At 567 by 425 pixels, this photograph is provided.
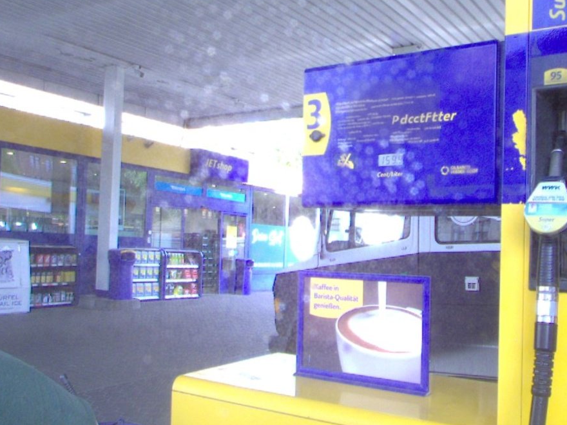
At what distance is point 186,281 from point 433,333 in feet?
34.4

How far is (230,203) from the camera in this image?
55.5 ft

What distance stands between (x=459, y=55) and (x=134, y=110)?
1560cm

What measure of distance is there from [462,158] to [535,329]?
13.8ft

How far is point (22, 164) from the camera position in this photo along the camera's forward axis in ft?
48.1

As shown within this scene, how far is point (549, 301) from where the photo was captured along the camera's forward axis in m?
4.92

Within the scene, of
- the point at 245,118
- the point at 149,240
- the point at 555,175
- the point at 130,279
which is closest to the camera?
the point at 555,175

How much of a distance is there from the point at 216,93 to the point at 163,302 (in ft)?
15.5

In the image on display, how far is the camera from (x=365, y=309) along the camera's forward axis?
230 inches

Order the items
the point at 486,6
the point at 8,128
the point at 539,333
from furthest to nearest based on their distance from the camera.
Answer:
the point at 8,128 > the point at 539,333 > the point at 486,6

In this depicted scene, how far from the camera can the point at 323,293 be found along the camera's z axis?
6.15 meters

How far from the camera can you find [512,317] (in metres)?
5.08

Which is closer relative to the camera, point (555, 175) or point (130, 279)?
point (555, 175)

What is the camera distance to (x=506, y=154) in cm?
119

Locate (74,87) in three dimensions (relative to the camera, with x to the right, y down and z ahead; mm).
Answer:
(-4779, -2734, 14585)

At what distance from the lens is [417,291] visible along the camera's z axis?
559 cm

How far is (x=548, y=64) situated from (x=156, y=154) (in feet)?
45.4

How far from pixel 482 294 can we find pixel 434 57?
4251mm

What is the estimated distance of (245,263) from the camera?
1670 cm

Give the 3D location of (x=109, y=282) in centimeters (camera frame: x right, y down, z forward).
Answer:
(-338, 132, 1234)

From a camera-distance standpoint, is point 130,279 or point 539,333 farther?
point 130,279

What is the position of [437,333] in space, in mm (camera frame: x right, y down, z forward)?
(1345, 1014, 5471)

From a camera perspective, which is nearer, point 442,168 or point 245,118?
point 442,168
